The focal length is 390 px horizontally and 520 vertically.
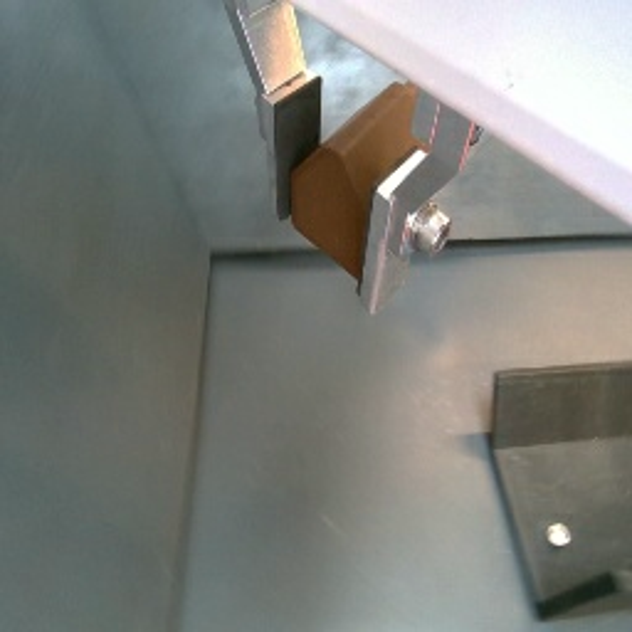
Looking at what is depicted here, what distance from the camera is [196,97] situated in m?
0.323

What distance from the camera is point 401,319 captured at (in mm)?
320

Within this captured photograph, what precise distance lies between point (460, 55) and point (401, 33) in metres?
0.012

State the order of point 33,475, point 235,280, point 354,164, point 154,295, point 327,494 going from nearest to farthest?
point 354,164 < point 33,475 < point 327,494 < point 154,295 < point 235,280

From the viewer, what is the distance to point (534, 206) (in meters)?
0.352

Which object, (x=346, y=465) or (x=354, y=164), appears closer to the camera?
(x=354, y=164)

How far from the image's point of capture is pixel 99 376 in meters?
0.221

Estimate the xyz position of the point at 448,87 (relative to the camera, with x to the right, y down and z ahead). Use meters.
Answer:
(0.026, -0.032, 0.071)

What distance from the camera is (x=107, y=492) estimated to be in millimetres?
204

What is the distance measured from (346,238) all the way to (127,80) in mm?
276

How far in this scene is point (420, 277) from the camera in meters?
0.342

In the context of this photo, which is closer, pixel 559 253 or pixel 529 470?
pixel 529 470

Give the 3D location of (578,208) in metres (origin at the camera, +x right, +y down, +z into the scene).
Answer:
(0.251, -0.077, 0.355)

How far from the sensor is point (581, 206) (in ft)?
1.164

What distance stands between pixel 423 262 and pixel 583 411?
14.9cm

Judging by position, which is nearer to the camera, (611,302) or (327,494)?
(327,494)

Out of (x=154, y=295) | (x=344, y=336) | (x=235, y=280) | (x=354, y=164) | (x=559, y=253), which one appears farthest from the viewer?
(x=559, y=253)

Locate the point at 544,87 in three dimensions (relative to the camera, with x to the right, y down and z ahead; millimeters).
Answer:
(38, -28, 62)

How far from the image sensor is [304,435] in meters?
0.270

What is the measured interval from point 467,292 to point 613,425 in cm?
12.4

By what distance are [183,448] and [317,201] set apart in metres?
0.168

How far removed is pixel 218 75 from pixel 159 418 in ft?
0.710

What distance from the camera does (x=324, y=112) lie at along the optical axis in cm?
33.0
